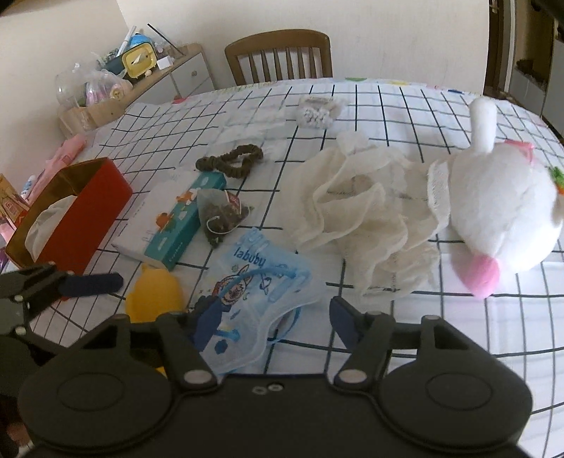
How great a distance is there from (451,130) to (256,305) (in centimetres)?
32.0

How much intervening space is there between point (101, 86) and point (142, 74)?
24.3 cm

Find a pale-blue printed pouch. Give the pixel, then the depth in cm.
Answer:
(261, 282), 17.0 cm

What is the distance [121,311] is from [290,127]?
0.962ft

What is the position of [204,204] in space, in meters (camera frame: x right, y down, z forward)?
(-0.068, -0.033, 0.238)

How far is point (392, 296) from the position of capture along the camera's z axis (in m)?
0.165

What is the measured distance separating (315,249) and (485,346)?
15.0cm

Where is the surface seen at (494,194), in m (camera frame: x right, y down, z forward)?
(0.138, -0.029, 0.123)

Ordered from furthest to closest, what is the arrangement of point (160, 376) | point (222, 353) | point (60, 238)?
point (60, 238)
point (222, 353)
point (160, 376)

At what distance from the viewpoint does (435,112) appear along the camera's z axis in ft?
0.959

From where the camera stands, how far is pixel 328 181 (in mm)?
206

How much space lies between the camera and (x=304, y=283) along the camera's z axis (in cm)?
15.0

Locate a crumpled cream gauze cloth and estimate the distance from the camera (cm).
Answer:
(367, 218), 18.3 cm

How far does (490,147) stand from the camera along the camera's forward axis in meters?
0.126

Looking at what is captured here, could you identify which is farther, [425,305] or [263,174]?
[263,174]

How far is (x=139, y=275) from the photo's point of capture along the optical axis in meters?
0.225

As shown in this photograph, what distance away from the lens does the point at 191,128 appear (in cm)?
38.8

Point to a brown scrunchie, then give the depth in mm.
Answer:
(231, 160), 291 mm

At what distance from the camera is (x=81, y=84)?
54.0cm

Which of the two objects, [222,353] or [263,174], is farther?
[263,174]
